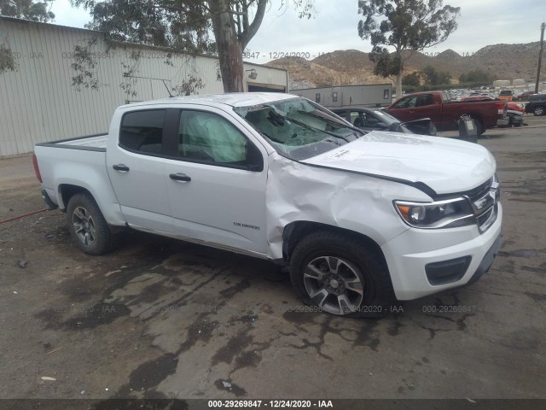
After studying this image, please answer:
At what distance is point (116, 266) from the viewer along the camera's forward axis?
16.3 ft

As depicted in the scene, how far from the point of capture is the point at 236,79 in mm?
10508

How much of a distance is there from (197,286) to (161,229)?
724mm

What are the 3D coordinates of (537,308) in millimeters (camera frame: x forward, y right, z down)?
(3516, 2178, 852)

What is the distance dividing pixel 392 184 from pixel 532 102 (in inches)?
1060

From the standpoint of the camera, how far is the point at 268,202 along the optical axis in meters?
3.55

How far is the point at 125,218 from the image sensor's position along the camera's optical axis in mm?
4762

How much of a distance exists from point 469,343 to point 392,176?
1.34m

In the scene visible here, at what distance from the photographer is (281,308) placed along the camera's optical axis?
3746 mm

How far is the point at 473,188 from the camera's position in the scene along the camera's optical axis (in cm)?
311

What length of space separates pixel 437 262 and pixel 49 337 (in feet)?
10.2

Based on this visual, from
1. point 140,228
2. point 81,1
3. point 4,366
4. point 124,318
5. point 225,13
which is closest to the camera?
point 4,366

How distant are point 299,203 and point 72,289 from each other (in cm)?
267

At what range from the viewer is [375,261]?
10.4 ft

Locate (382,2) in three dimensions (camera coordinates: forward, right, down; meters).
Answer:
(32.69, 8.38, -15.49)

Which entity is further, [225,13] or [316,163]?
[225,13]

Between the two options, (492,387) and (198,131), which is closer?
(492,387)

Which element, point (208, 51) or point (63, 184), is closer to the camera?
point (63, 184)

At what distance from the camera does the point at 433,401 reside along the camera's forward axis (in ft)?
8.41

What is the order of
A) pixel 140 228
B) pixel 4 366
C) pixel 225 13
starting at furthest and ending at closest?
pixel 225 13, pixel 140 228, pixel 4 366

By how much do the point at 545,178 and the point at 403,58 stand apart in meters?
28.1

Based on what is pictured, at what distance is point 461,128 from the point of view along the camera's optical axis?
8523 millimetres

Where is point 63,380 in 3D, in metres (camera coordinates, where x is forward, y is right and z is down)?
(2.97, -1.46, 1.22)
